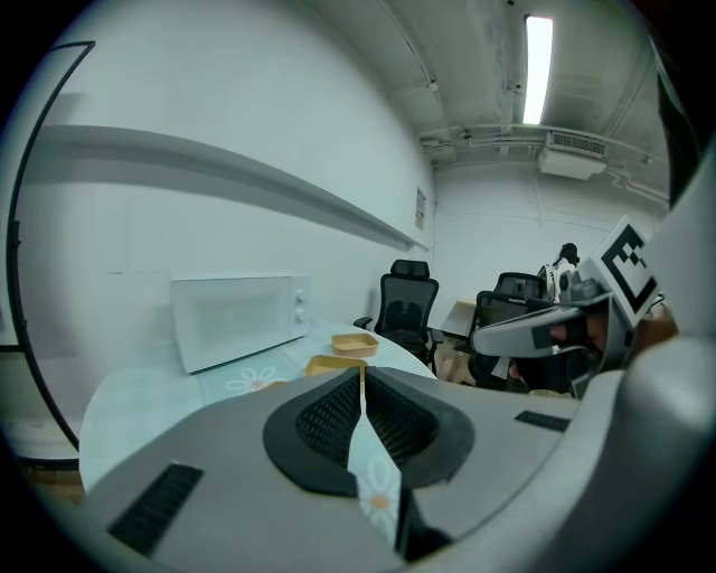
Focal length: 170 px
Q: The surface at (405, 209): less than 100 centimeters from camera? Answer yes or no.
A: no
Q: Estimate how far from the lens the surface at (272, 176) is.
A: 70 centimeters
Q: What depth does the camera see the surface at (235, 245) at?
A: 68 centimeters
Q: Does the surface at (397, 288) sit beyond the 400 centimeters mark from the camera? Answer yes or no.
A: no
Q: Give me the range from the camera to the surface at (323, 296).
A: 119 centimeters
